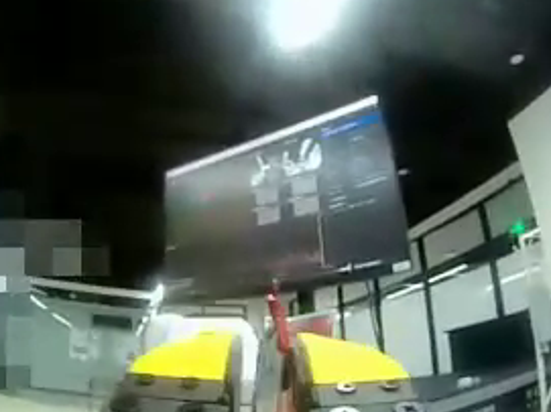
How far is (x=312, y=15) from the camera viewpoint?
184.7 cm

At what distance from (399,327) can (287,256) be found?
4.656 meters

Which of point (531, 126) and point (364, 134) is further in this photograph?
point (531, 126)

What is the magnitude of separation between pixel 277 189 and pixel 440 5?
5.894 ft

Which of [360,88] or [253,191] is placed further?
[360,88]

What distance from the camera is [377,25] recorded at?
2204 millimetres

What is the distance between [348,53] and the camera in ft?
7.892

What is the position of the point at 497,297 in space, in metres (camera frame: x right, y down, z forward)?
(2.122, 0.960, 3.728)

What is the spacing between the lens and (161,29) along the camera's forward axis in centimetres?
221.0

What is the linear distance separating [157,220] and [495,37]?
3.438 meters

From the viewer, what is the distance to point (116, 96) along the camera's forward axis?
268.8 centimetres

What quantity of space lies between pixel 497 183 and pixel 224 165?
3603 millimetres

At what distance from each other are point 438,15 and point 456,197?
2490 millimetres

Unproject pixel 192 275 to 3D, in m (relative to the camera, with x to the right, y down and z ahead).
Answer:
(-0.193, 0.166, 0.991)

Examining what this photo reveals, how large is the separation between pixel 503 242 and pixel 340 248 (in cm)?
361.7

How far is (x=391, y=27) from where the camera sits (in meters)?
2.217

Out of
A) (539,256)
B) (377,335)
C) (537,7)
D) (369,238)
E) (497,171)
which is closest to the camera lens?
(369,238)

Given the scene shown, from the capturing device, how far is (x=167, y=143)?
3.166m

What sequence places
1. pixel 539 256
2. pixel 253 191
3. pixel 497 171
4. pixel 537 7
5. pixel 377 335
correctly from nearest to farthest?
pixel 253 191 → pixel 537 7 → pixel 539 256 → pixel 497 171 → pixel 377 335

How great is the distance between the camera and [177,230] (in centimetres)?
104.8

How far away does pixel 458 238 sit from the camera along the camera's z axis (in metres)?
4.361

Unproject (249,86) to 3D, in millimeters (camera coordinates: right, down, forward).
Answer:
(-168, -756, 2648)

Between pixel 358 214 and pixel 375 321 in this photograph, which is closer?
pixel 358 214
